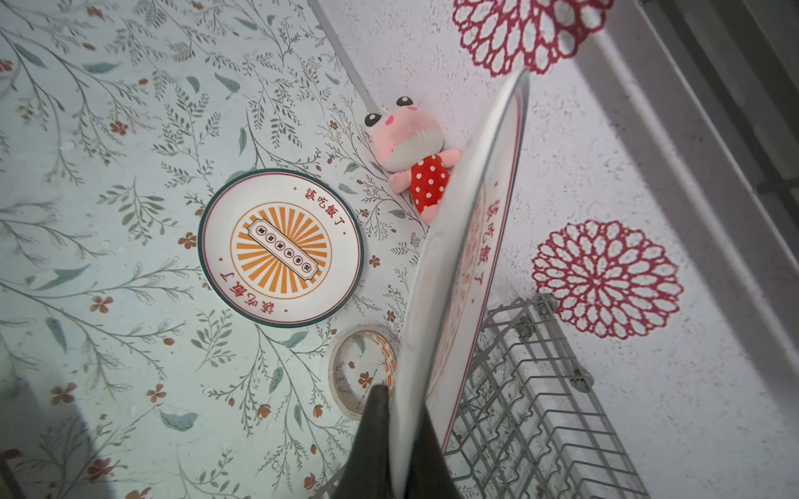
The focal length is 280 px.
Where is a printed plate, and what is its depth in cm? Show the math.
Position in the image: (281, 248)
Opposite edges: (280, 169), (280, 326)
Size in the image = 326 − 169 = 157 px
Physical size ≈ 18.5 cm
Depth = focal length × physical size / size in the image = 280 × 18.5 / 157 = 33.0 cm
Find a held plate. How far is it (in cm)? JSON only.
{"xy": [458, 259], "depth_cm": 7.4}
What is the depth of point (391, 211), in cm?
44.8
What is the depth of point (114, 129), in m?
0.281
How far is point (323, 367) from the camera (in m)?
0.310
